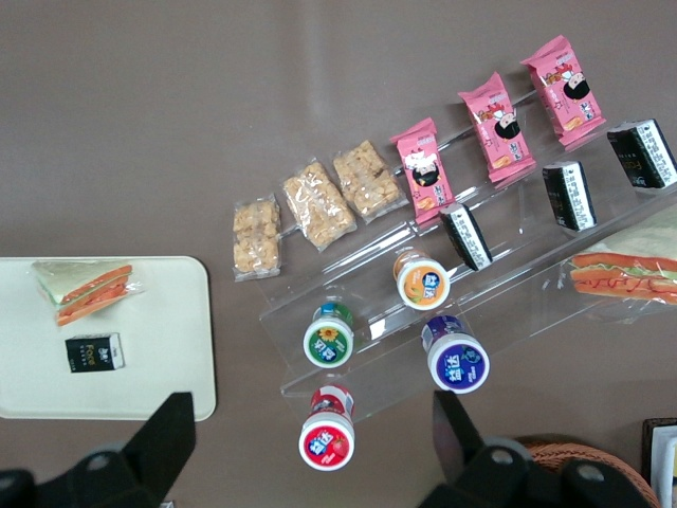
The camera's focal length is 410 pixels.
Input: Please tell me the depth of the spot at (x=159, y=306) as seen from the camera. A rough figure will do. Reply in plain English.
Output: The spot at (x=159, y=306) lies at roughly 63 cm from the camera.
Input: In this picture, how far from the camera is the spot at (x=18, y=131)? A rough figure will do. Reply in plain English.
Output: The depth at the spot at (x=18, y=131) is 60 cm.
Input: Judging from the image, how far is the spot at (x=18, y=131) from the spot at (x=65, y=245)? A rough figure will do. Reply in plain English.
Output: A string stretched from the spot at (x=18, y=131) to the spot at (x=65, y=245) would measure 18 cm.
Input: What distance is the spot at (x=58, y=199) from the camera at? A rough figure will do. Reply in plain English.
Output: Seen from the camera, the spot at (x=58, y=199) lies at a depth of 61 cm.
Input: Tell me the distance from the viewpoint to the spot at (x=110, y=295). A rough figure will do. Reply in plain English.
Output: Measured from the camera, the spot at (x=110, y=295) is 59 cm away.
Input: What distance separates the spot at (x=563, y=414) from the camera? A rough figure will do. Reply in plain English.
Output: The photo places the spot at (x=563, y=414) at a depth of 62 cm.
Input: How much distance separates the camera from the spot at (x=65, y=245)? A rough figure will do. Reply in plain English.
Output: The camera sees the spot at (x=65, y=245) at a depth of 62 cm.
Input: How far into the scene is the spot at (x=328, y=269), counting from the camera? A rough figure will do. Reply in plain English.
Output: The spot at (x=328, y=269) appears at a camera distance of 61 cm.
